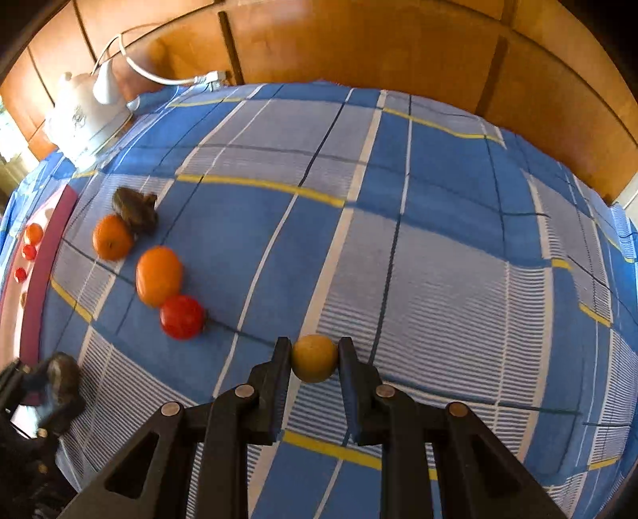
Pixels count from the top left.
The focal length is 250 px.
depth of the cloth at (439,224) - 16 centimetres
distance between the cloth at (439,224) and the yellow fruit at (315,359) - 13 centimetres
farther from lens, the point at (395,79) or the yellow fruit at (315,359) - the point at (395,79)
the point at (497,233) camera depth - 16 centimetres
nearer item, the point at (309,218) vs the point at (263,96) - the point at (309,218)
